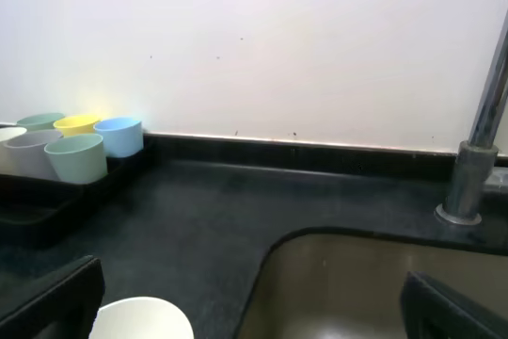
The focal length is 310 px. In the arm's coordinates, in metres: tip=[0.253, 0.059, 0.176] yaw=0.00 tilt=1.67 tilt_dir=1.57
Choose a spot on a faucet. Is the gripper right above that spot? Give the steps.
Faucet: pixel (477, 178)
Spot straight below the gripper: below the image
Error right in the image ~ 0.242 m
Error up in the image ~ 0.261 m
Image right, in the arm's axes = (cos(yaw), sin(yaw)) = (cos(0.00), sin(0.00)) = (1.000, 0.000)
Image up, in the arm's axes = (-sin(yaw), cos(yaw)) = (0.000, 1.000)
Move = error right * image right + error up * image up = 0.242 * (1.000, 0.000) + 0.261 * (0.000, 1.000) = (0.242, 0.261) m
Goal = tip + move = (0.253, 0.059) + (0.242, 0.261) = (0.495, 0.320) m
Length of the move = sqrt(0.242**2 + 0.261**2) = 0.356 m
Lined up (within 0.02 m)? 0.356 >= 0.02, so no
